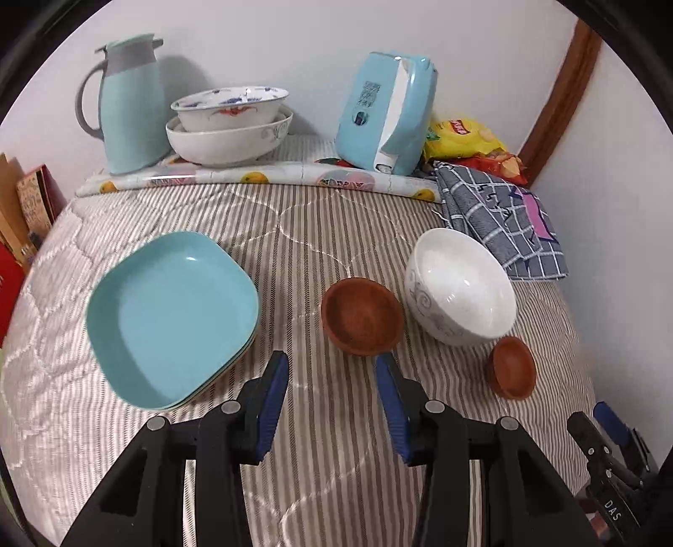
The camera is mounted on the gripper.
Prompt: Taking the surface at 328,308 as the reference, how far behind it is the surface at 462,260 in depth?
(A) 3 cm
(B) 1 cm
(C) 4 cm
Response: C

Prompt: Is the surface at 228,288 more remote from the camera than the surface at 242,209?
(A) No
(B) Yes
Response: A

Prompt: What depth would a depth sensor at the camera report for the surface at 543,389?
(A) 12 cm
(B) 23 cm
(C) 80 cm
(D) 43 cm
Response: B

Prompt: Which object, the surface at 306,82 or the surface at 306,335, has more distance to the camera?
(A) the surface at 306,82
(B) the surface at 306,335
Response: A

